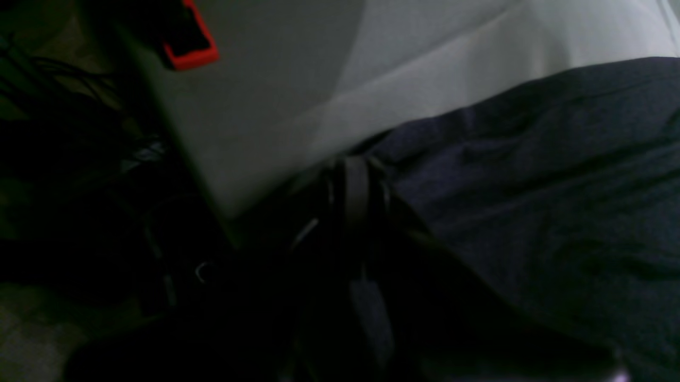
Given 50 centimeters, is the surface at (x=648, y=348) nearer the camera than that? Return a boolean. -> true
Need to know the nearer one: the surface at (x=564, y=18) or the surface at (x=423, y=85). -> surface at (x=423, y=85)
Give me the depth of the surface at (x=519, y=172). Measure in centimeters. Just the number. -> 22.6
